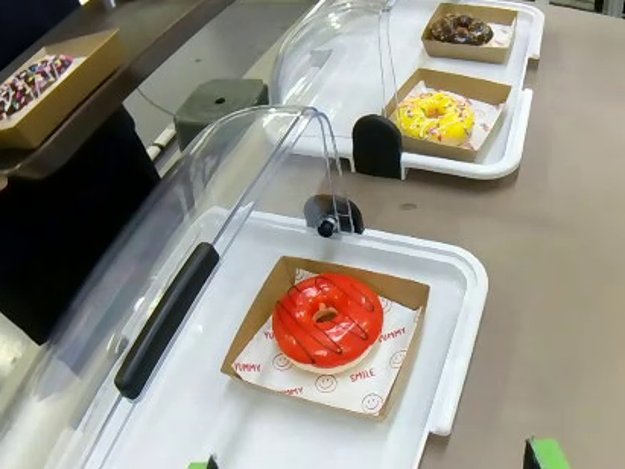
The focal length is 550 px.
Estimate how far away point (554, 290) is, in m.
0.50
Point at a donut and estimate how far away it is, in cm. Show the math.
Location: (327, 320)
Endpoints: (290, 359), (364, 285)
Size in pixels = sqrt((364 - 290)^2 + (359 - 285)^2) = 105 px
Actual size: about 9.0 cm
Depth = focal length * actual size / size in pixels = 550 * 9.0 / 105 = 47.1 cm
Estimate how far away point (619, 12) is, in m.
1.78
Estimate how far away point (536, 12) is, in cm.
77.5
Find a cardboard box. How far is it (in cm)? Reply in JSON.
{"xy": [102, 51], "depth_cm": 36.6}
